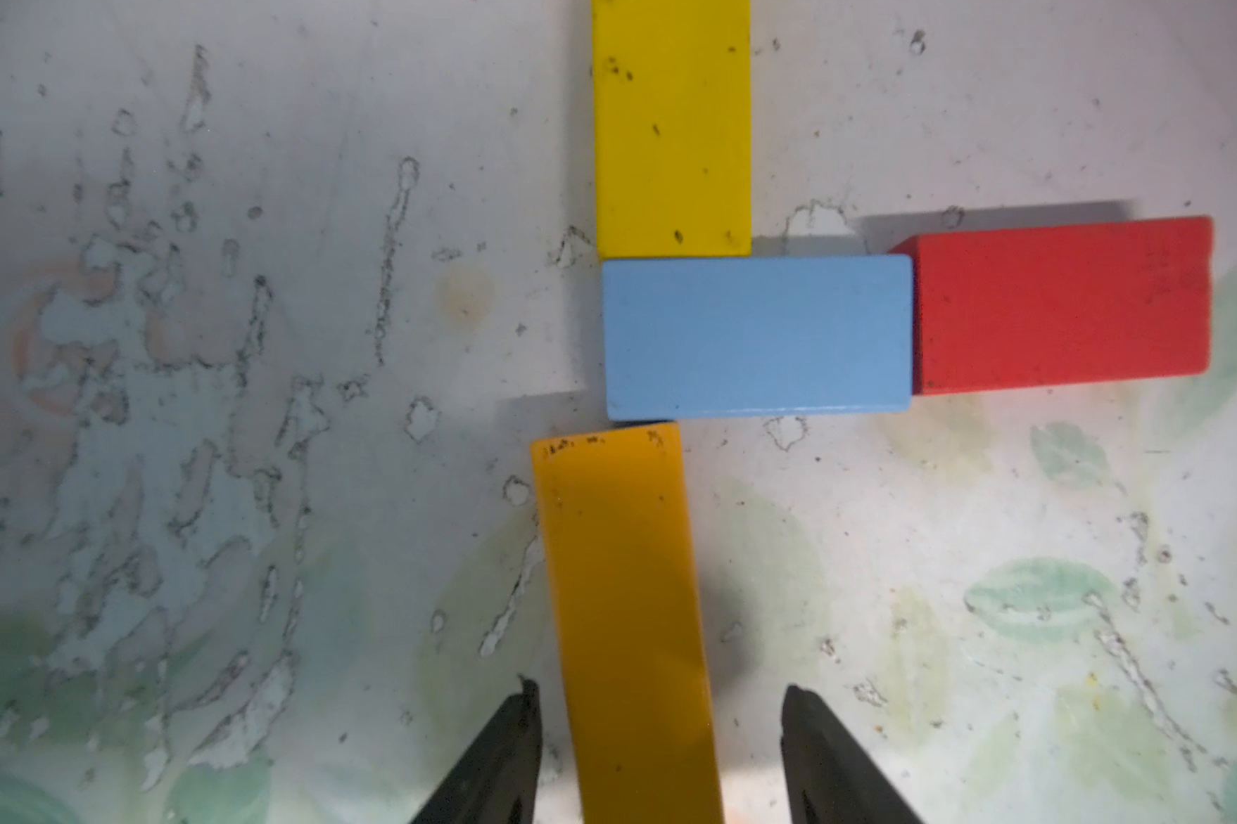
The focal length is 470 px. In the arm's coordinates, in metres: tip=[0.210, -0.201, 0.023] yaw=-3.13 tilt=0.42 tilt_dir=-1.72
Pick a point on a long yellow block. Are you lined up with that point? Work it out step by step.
Long yellow block: pixel (607, 477)
Where the gripper would land: (664, 689)
Gap right in the image ≈ -0.011 m
Gap up in the image ≈ 0.041 m
Image right, in the arm's axes = (cos(yaw), sin(yaw)) = (cos(-3.13), sin(-3.13)) = (-1.000, -0.012)
Image up, in the arm's axes = (-sin(yaw), cos(yaw)) = (0.012, -1.000)
Move = gap right × image right + gap up × image up = -0.011 × (-1.000, -0.012) + 0.041 × (0.012, -1.000) = (0.011, -0.041) m
New position = tip + move = (0.210, -0.201) + (0.011, -0.041) = (0.221, -0.242) m
Distance to move = √(0.011² + (-0.041)²) = 0.042 m
Lined up (within 0.02 m)? 0.042 ≥ 0.02, so no
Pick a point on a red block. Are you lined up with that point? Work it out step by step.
Red block: pixel (1062, 304)
Where the gripper would land: (664, 689)
Gap right in the image ≈ 0.078 m
Gap up in the image ≈ 0.071 m
Image right, in the arm's axes = (cos(yaw), sin(yaw)) = (cos(-3.13), sin(-3.13)) = (-1.000, -0.012)
Image up, in the arm's axes = (-sin(yaw), cos(yaw)) = (0.012, -1.000)
Move = gap right × image right + gap up × image up = 0.078 × (-1.000, -0.012) + 0.071 × (0.012, -1.000) = (-0.077, -0.072) m
New position = tip + move = (0.210, -0.201) + (-0.077, -0.072) = (0.133, -0.273) m
Distance to move = √((-0.077)² + (-0.072)²) = 0.105 m
Lined up (within 0.02 m)? 0.105 ≥ 0.02, so no
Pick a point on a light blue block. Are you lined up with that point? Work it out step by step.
Light blue block: pixel (729, 336)
Where the gripper would land: (664, 689)
Gap right in the image ≈ 0.012 m
Gap up in the image ≈ 0.066 m
Image right, in the arm's axes = (cos(yaw), sin(yaw)) = (cos(-3.13), sin(-3.13)) = (-1.000, -0.012)
Image up, in the arm's axes = (-sin(yaw), cos(yaw)) = (0.012, -1.000)
Move = gap right × image right + gap up × image up = 0.012 × (-1.000, -0.012) + 0.066 × (0.012, -1.000) = (-0.011, -0.066) m
New position = tip + move = (0.210, -0.201) + (-0.011, -0.066) = (0.199, -0.267) m
Distance to move = √((-0.011)² + (-0.066)²) = 0.067 m
Lined up (within 0.02 m)? 0.067 ≥ 0.02, so no
